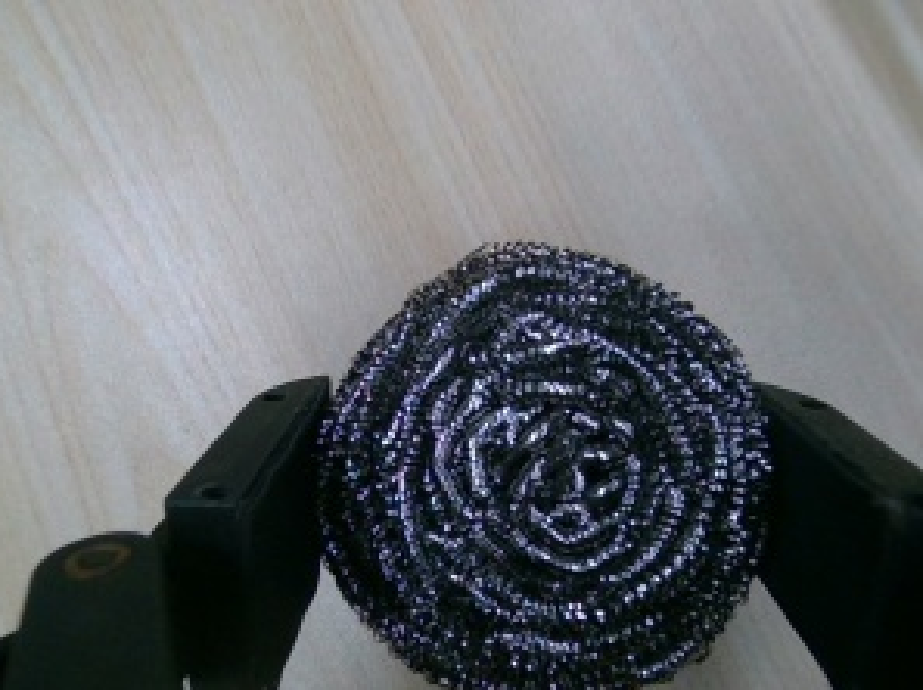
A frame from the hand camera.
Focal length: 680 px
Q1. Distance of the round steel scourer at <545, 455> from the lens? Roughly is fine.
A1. 7 centimetres

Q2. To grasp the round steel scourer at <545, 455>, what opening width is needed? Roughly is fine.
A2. 5 centimetres

